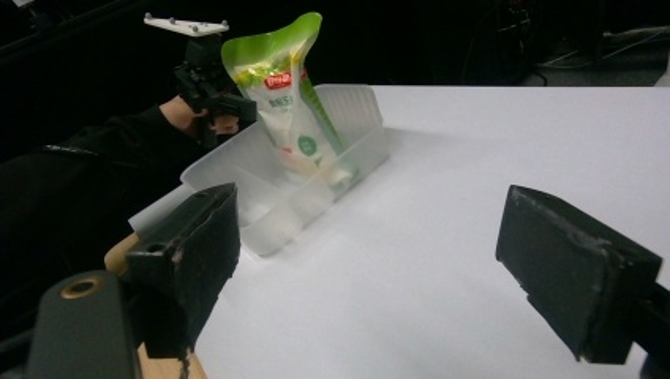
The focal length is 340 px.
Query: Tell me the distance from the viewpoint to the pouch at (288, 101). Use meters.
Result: 0.416 meters
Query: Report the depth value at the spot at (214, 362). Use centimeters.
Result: 29.6 centimeters
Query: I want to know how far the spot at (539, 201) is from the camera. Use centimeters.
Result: 8.0 centimeters
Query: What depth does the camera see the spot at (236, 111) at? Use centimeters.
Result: 40.0 centimeters
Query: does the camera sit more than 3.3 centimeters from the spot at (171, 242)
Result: Yes
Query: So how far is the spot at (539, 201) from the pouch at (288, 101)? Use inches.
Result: 14.5 inches
